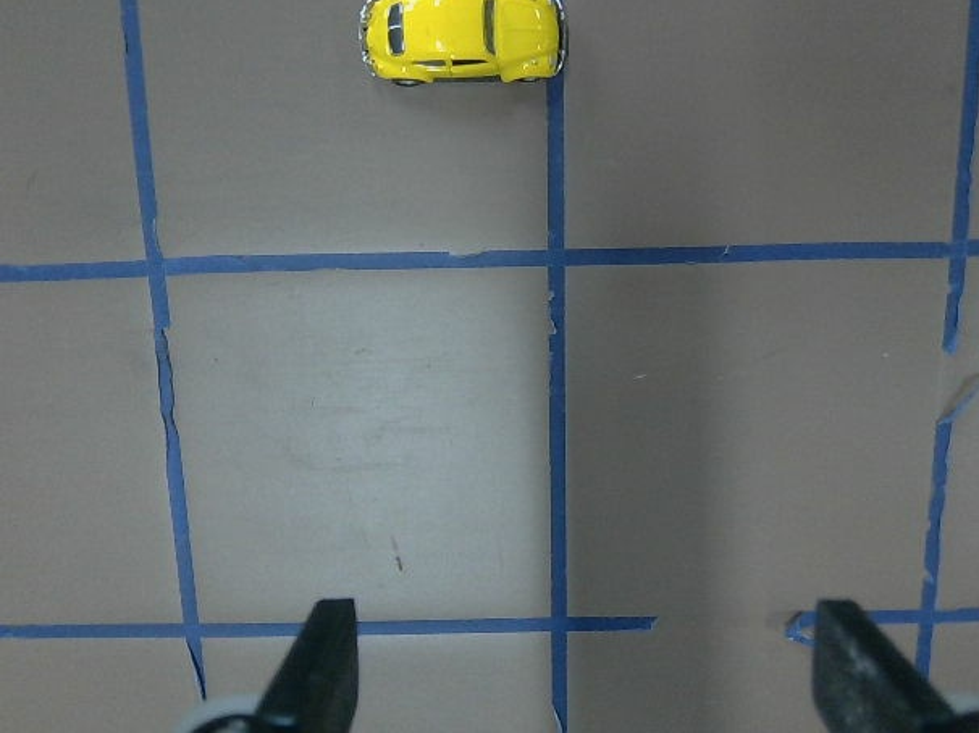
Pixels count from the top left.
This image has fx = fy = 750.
1. How far away is the car from the hand's fingertips, in inches? Roughly is fine. Reply in plain English.
The separation between the fingertips and the car measures 13 in.
